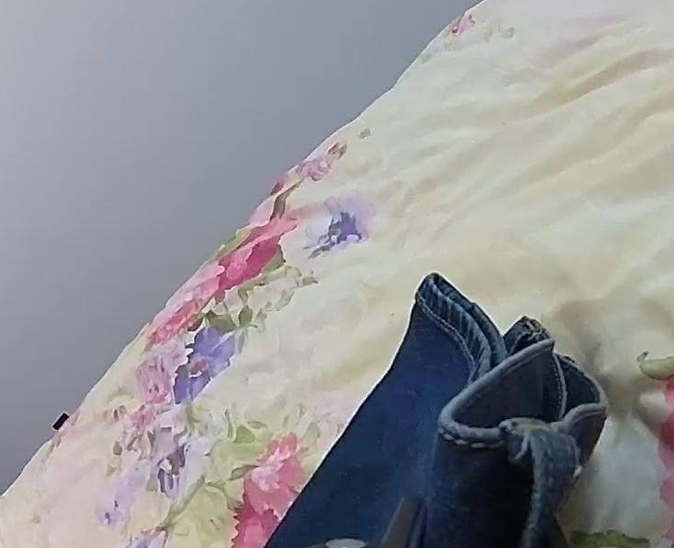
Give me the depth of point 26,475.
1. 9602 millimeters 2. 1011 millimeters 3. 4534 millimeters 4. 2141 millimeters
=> 2
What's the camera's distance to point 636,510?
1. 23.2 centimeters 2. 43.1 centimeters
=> 1
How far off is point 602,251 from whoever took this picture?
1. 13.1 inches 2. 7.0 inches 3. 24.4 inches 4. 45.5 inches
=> 1
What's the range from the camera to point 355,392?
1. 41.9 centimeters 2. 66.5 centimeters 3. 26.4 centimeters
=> 1
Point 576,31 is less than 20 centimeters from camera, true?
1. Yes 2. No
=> 2
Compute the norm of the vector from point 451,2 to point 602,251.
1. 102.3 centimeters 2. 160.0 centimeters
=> 2
